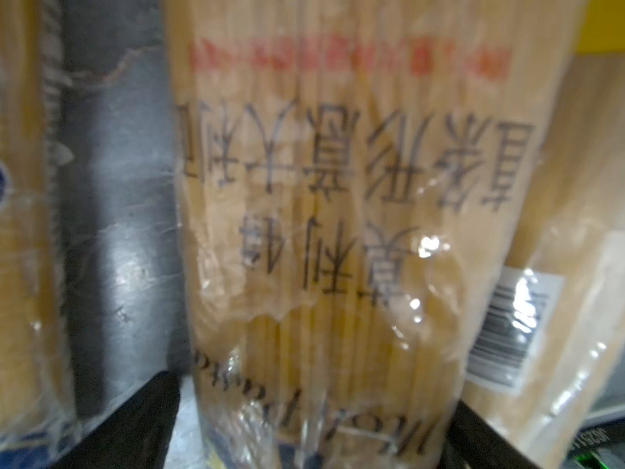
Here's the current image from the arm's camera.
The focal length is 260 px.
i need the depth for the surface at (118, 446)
0.059 m

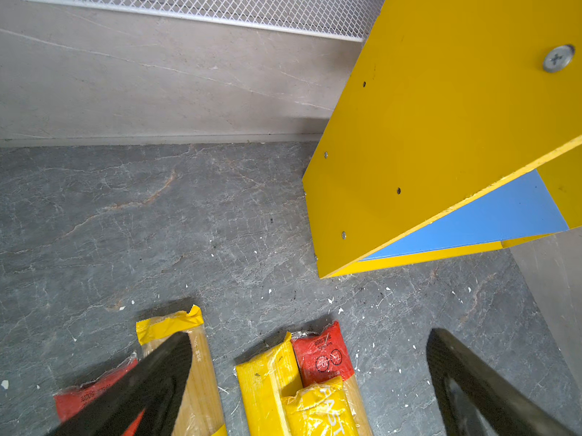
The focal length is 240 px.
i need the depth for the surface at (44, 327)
0.363 m

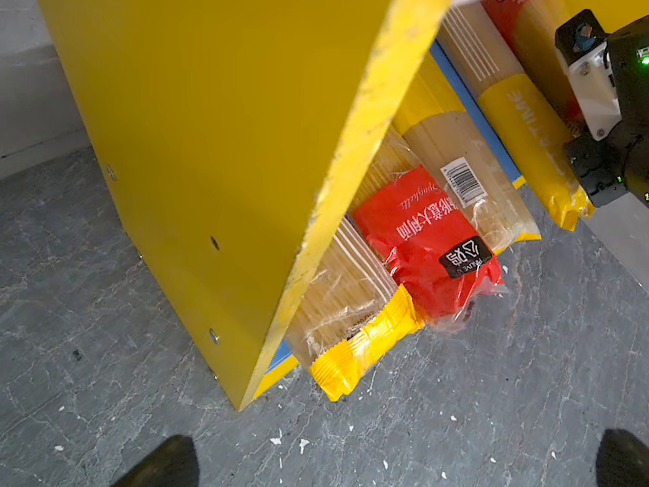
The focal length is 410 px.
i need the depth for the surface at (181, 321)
0.417 m

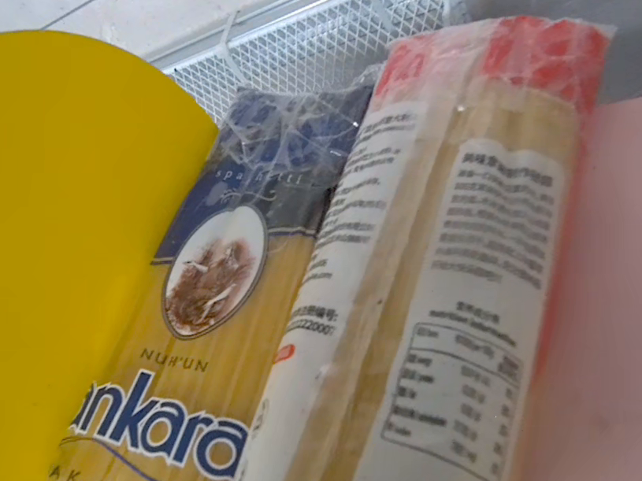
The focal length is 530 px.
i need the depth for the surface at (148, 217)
0.216 m

